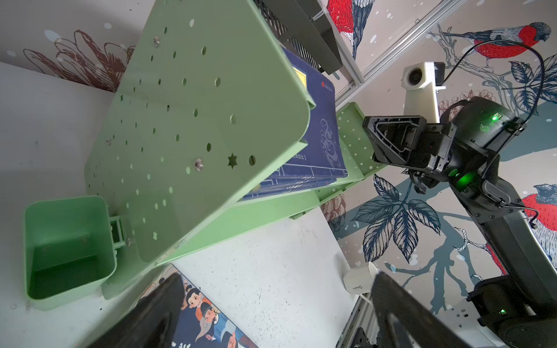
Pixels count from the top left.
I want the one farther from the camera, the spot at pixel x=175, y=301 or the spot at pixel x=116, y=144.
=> The spot at pixel x=116, y=144.
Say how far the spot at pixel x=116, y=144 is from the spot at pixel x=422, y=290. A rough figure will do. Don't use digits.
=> Nine hundred sixty-nine millimetres.
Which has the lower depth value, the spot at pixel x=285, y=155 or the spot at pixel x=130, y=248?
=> The spot at pixel x=285, y=155.
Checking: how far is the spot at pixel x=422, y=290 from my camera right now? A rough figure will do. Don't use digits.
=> Seven hundred ten millimetres.
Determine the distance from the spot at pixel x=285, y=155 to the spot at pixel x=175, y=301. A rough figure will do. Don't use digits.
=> Eighty-two millimetres.
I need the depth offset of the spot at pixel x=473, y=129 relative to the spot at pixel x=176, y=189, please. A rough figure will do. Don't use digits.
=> One hundred twenty-one millimetres.
